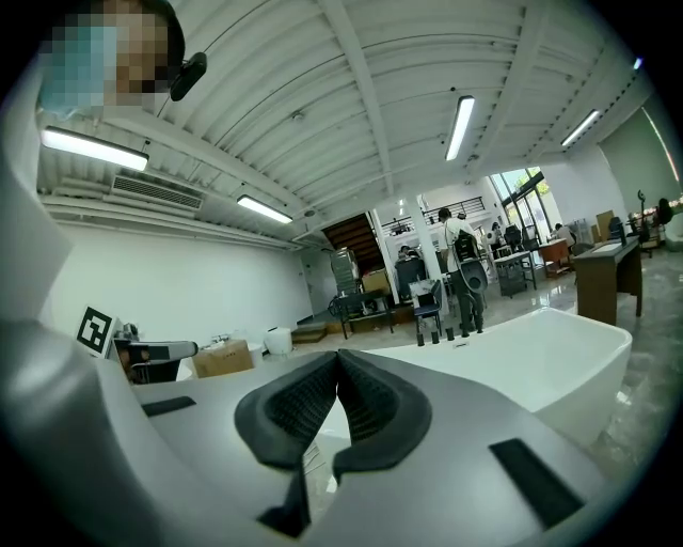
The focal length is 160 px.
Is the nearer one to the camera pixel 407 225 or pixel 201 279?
pixel 201 279

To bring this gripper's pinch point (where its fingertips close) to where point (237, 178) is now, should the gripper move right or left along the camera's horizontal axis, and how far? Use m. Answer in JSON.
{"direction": "left", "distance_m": 1.420}

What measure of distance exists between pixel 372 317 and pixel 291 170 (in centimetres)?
311.3

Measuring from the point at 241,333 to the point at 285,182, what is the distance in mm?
2733

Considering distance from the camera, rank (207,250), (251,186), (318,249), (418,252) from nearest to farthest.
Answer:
(251,186)
(207,250)
(418,252)
(318,249)

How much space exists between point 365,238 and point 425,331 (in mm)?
2878

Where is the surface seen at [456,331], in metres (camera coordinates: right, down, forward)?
(1.771, 0.934, 2.039)

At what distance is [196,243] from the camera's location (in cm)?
229.2

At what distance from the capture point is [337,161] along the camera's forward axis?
2178 millimetres

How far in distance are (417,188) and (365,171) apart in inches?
54.88

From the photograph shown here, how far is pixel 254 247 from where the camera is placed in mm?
3559

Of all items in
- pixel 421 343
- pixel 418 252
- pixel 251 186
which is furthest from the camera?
pixel 418 252

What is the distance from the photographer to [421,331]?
96.85 inches

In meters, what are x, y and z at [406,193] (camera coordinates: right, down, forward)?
(1.463, -1.669, 3.189)

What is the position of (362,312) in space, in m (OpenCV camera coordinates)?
(0.499, 0.918, 3.399)

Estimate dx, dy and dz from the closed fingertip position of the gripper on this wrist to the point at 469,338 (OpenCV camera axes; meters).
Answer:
(0.834, 0.381, 0.711)

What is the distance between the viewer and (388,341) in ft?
8.188

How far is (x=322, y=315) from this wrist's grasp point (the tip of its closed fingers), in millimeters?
4770

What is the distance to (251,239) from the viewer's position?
3174 millimetres

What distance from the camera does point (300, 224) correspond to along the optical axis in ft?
12.634

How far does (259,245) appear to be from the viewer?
3.645 metres

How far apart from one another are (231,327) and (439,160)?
16.217 feet

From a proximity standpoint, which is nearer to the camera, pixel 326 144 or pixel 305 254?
pixel 326 144

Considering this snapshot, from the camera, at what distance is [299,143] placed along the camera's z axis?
170.0 centimetres

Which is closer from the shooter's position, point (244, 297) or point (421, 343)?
point (421, 343)

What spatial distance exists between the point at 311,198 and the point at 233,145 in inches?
68.06

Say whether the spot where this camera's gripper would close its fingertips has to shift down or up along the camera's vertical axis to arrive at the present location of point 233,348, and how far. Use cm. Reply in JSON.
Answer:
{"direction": "down", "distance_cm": 99.2}
